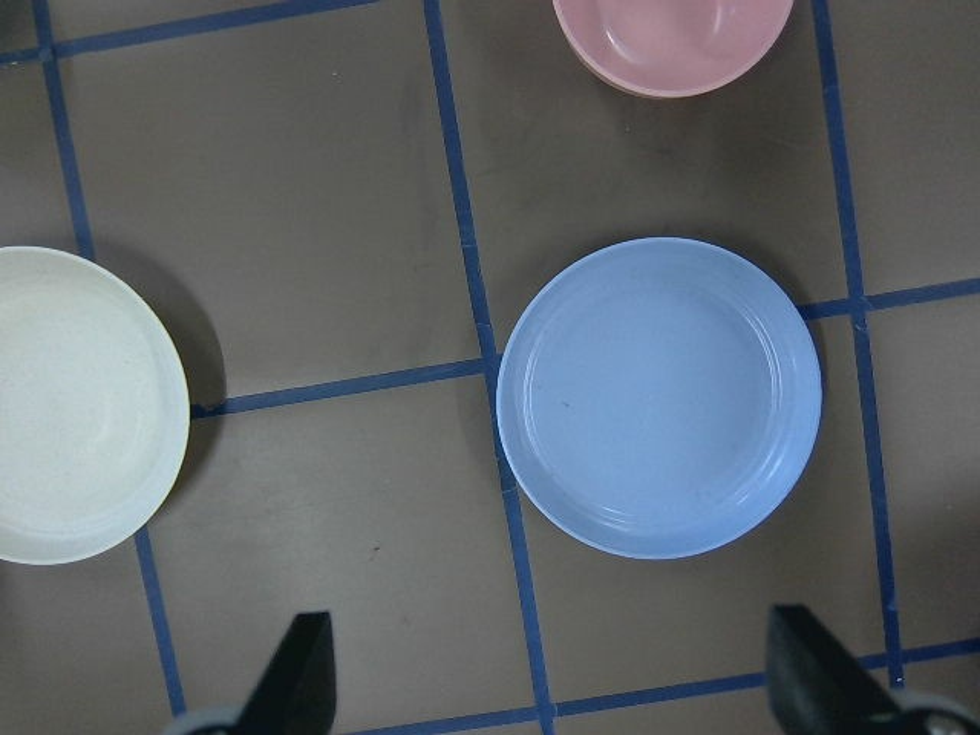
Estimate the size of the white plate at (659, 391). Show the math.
Real span ≈ 20.1 cm
Edges: (587, 542), (731, 253)
Span in pixels = √((731 − 587)² + (542 − 253)²) = 323 px
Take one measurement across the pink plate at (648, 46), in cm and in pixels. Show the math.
Real span ≈ 10.7 cm
Edges: (574, 49), (767, 49)
Span in pixels = 767 − 574 = 193 px
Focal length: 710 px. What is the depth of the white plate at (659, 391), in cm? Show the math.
Distance = focal length × real span ÷ span in pixels = 710 × 20.1 ÷ 323 = 44.2 cm
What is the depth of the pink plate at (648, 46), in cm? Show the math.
Distance = focal length × real span ÷ span in pixels = 710 × 10.7 ÷ 193 = 39.4 cm
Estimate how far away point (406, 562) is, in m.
0.477
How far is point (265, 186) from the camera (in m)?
0.455
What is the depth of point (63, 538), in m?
0.463
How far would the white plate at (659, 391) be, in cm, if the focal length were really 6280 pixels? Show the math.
Distance = focal length × real span ÷ span in pixels = 6280 × 20.1 ÷ 323 = 390.8 cm
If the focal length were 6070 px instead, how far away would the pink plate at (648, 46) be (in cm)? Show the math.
Distance = focal length × real span ÷ span in pixels = 6070 × 10.7 ÷ 193 = 336.5 cm
